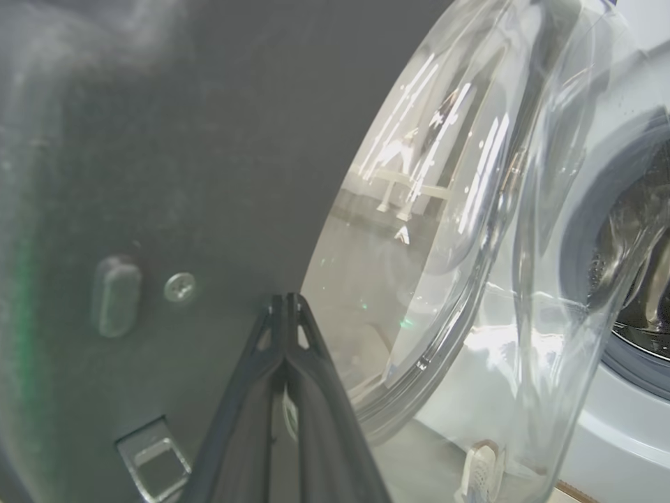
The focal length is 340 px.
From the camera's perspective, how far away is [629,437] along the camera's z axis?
432mm

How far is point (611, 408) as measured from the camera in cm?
44.1

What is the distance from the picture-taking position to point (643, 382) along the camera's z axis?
42.1cm

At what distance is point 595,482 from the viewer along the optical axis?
1.539 ft

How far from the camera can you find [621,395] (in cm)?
43.5

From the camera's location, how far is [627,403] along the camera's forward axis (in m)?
0.43

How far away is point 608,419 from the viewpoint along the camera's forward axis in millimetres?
441
